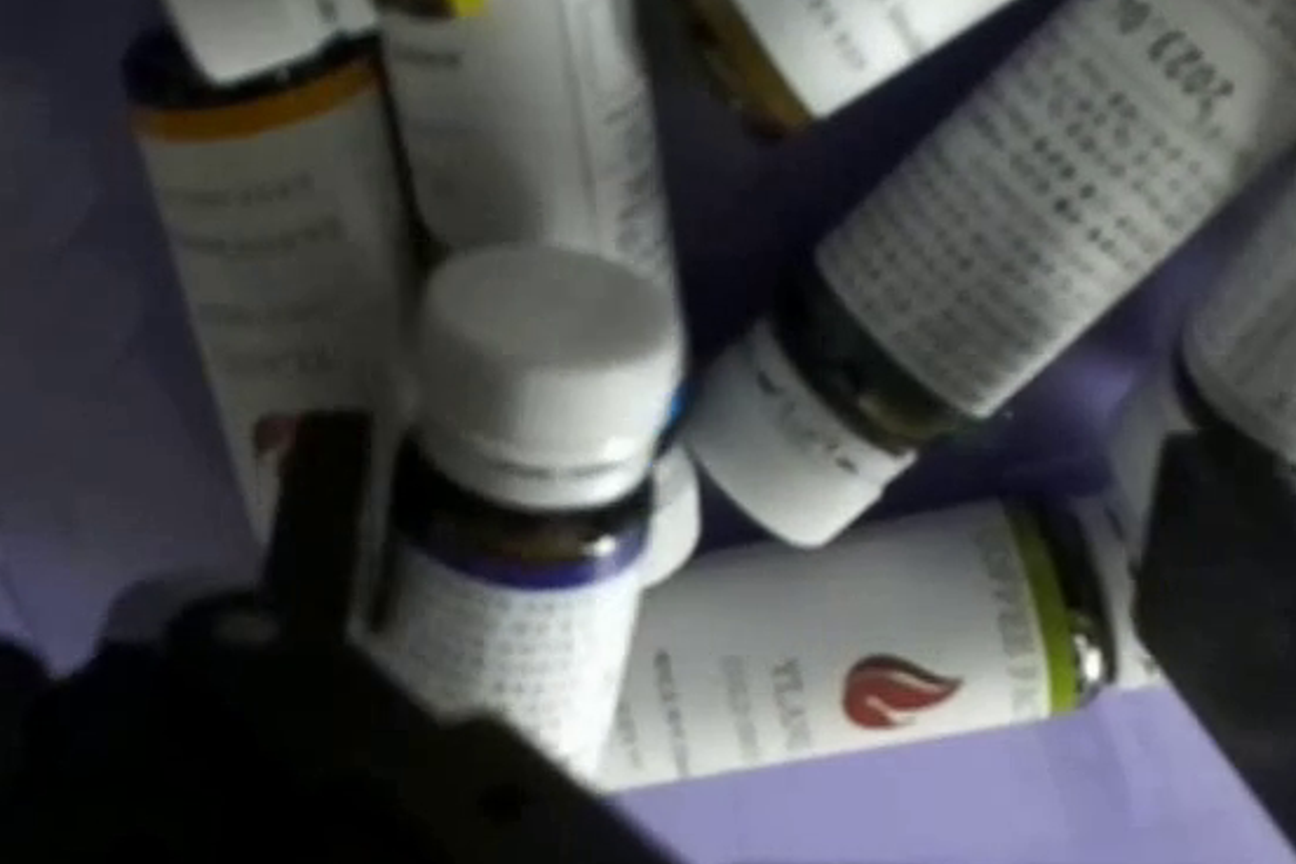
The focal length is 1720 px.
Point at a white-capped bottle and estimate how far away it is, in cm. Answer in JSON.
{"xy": [545, 336], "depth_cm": 14.4}
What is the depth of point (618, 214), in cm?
15.4
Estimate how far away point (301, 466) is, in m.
0.147
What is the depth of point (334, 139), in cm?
15.2
